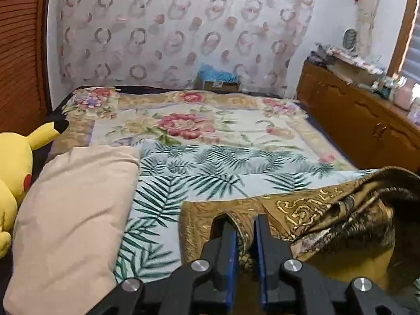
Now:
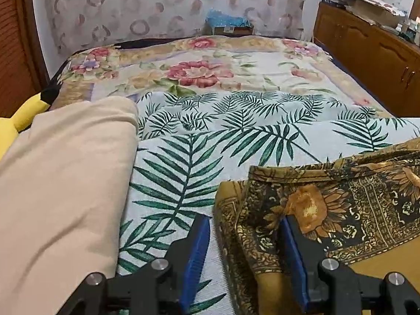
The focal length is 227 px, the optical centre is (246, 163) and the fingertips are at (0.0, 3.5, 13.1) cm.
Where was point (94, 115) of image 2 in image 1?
[113, 156]
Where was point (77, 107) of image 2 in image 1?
[103, 148]
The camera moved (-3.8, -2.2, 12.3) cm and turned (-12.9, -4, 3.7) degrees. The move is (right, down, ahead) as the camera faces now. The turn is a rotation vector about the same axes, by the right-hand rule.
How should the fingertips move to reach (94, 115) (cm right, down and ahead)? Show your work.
In image 1: (113, 156)
Lens distortion: too large to triangulate
Depth ≈ 14.3 cm
Right of the camera ≈ -11.8 cm
Down from the camera ≈ -3.7 cm
Offset = (right, down, depth) − fingertips = (-11.8, -3.7, 14.3) − (0.0, 3.5, 13.1) = (-11.8, -7.2, 1.2) cm
Would the fingertips close on that exact spot? no
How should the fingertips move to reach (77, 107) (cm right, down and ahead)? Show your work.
In image 1: (103, 148)
Lens distortion: too large to triangulate
Depth ≈ 14.4 cm
Right of the camera ≈ -14.0 cm
Down from the camera ≈ -4.6 cm
Offset = (right, down, depth) − fingertips = (-14.0, -4.6, 14.4) − (0.0, 3.5, 13.1) = (-14.0, -8.1, 1.3) cm
Would the fingertips close on that exact spot? no
